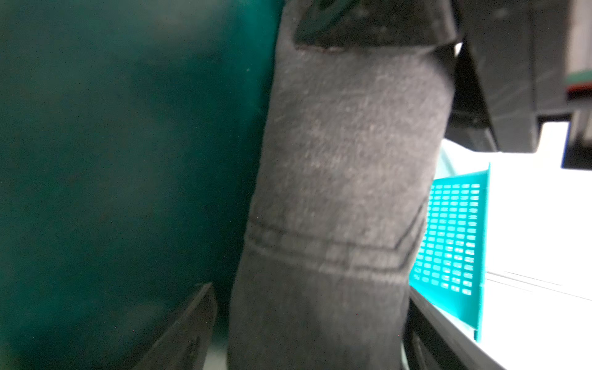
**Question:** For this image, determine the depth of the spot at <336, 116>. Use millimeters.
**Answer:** 71 millimeters

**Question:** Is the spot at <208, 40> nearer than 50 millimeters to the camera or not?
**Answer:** No

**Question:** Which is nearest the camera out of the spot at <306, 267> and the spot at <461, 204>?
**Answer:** The spot at <306, 267>

